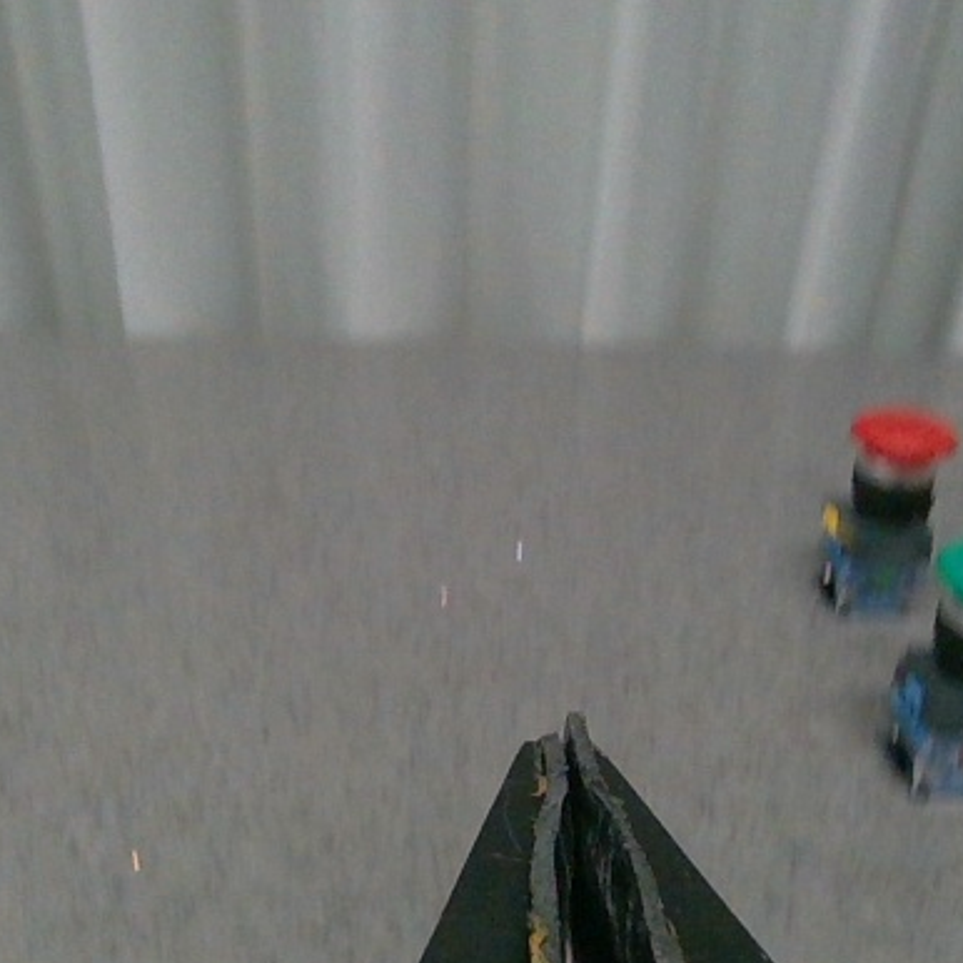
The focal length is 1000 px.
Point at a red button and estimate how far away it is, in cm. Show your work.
Location: (909, 437)
Endpoints: (851, 433), (955, 443)
Size in the image = √((955 - 851)² + (443 - 433)²) = 104 px
Physical size ≈ 3.7 cm
Depth = focal length · physical size / size in the image = 1000 · 3.7 / 104 = 35.6 cm
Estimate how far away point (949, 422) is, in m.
0.582
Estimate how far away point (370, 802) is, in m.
0.304
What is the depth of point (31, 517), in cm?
46.5
